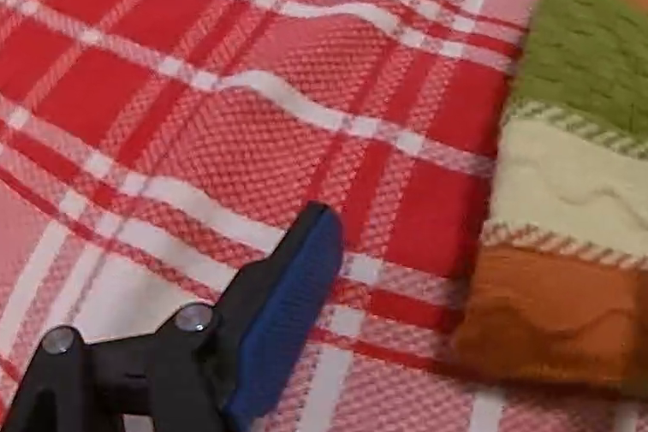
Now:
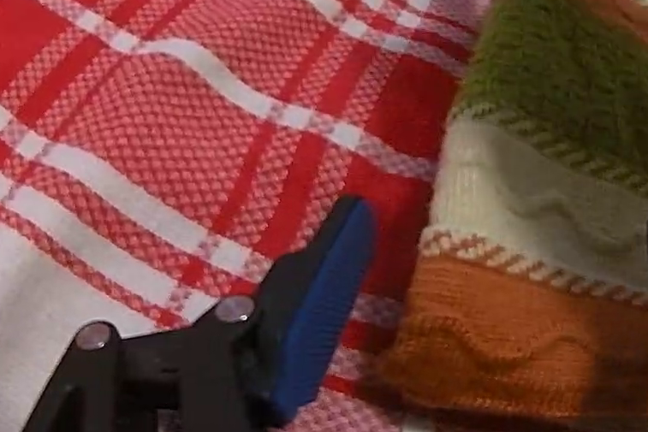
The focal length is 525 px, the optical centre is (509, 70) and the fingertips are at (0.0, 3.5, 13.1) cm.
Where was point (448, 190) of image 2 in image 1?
[503, 185]
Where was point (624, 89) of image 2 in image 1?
out of view
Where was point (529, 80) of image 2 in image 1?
[574, 76]
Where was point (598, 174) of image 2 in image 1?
[646, 156]
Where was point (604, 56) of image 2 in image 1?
out of view
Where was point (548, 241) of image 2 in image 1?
[597, 224]
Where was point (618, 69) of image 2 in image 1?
out of view
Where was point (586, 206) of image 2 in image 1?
[634, 188]
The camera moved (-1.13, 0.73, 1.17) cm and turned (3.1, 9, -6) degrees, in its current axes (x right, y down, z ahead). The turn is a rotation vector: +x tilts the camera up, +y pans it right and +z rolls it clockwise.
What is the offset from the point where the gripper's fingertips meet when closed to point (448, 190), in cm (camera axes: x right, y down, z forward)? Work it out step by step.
In image 1: (503, 185)
Lens distortion: small
With the camera's turn undone = (503, 185) rotated by (-3.1, -9, 6) degrees = (405, 212)
Disparity in x = 405 - 448 = -43 px
Pixels from centre = 405 - 509 = -104 px
Depth = (focal length · move right - pixels from centre · move ahead) / disparity = (525 · (-1.13) - (-104) · 1.17) / (-43) = (-593.25 - (-121.68)) / (-43) = -471.57 / (-43) = 11.0 cm
Right of the camera = (x - centre x) · depth / focal length = (448 - 509) · 11.0 / 525 = -1.3 cm
Down from the camera = (y - centre y) · depth / focal length = (190 - 70) · 11.0 / 525 = 2.5 cm
From the fingertips = (right, down, depth) - fingertips = (-1.3, 2.5, 11.0) - (0.0, 3.5, 13.1) = (-1.3, -1.0, -2.1) cm
Between the fingers? maybe
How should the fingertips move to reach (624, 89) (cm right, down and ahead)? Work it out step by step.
In image 1: out of view, so can't triangulate
Estimated depth ≈ 15.5 cm
Right of the camera = (x - centre x) · depth / focal length = (624 - 509) · 15.5 / 525 = 3.4 cm
Down from the camera = (y - centre y) · depth / focal length = (89 - 70) · 15.5 / 525 = 0.6 cm
From the fingertips = (right, down, depth) - fingertips = (3.4, 0.6, 15.5) - (0.0, 3.5, 13.1) = (3.4, -2.9, 2.4) cm
Between the fingers? no
